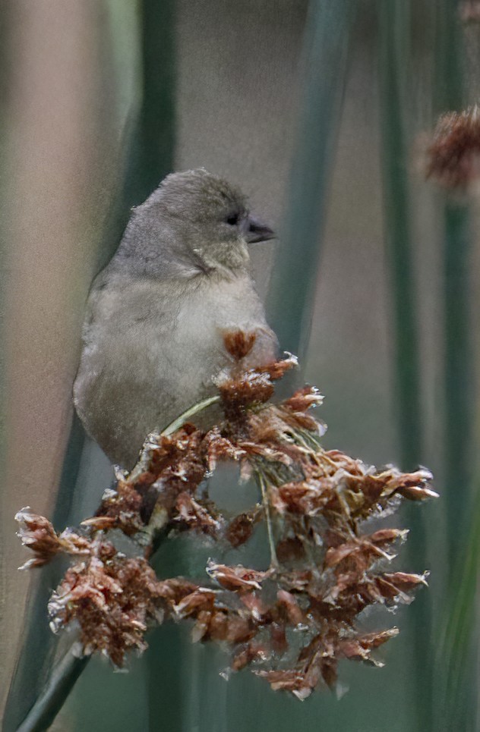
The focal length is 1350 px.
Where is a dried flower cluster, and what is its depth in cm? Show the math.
Location: (238, 596)
Opposite edges: (29, 563), (433, 493)
Apparent size = √((433 − 29)² + (563 − 493)²) = 410 px
Real size ≈ 8.8 cm
Depth = focal length × real size ÷ apparent size = 1350 × 8.8 ÷ 410 = 29.0 cm
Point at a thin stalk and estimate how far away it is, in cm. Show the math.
Location: (268, 520)
Opposite edges: (260, 473), (276, 569)
Apparent size = √((276 − 260)² + (569 − 473)²) = 97 px
Real size ≈ 2.1 cm
Depth = focal length × real size ÷ apparent size = 1350 × 2.1 ÷ 97 = 29.2 cm
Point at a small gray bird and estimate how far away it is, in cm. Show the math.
Location: (169, 312)
Opposite edges: (108, 455), (224, 182)
Apparent size = √((224 − 108)² + (455 − 182)²) = 297 px
Real size ≈ 7.1 cm
Depth = focal length × real size ÷ apparent size = 1350 × 7.1 ÷ 297 = 32.3 cm
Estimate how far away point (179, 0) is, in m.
0.334
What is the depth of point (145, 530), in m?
0.292
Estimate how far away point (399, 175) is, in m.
0.352
